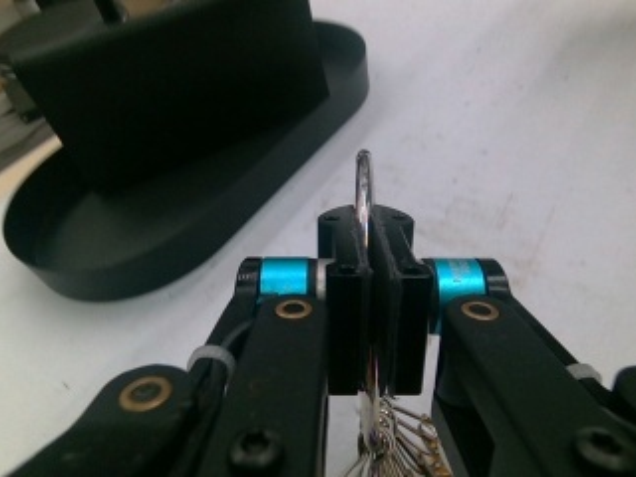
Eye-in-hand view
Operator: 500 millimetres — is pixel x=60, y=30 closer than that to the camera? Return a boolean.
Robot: False
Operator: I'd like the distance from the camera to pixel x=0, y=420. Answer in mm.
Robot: Roughly 210 millimetres
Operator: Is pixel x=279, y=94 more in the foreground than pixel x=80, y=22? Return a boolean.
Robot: True
